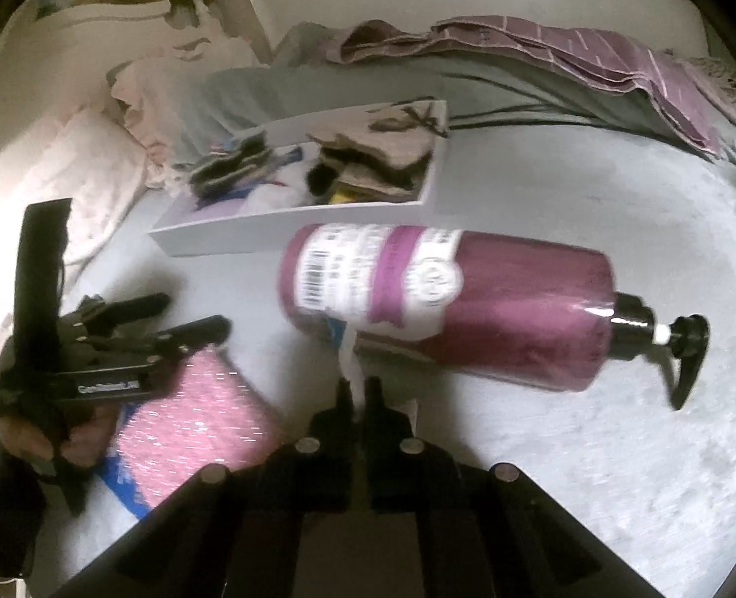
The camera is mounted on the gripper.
Input: Camera distance of the purple pump bottle at 481,301 in centimeters? Answer in a sentence.
Output: I'd say 9.2 centimeters.
Input: How far back from the lens is the point at 480,315 in centimeters? Answer in a sentence.
Output: I'd say 9.2 centimeters.
Input: Range to the pink glittery pouch at 196,419 in centimeters? Answer in a sentence.
Output: It's about 11.5 centimeters away.
Input: Does the gap between the lens and the point at 291,432 exceed 8 centimeters? Yes or no?
Output: yes
Input: What's the distance to the point at 459,103 from the camera position in centimeters? Tell me briefly.
Output: Close to 27.9 centimeters.
Input: Give the depth of the point at 334,77 relative to the camera. (in centimeters) Answer in a sentence.
Output: Its depth is about 30.2 centimeters.
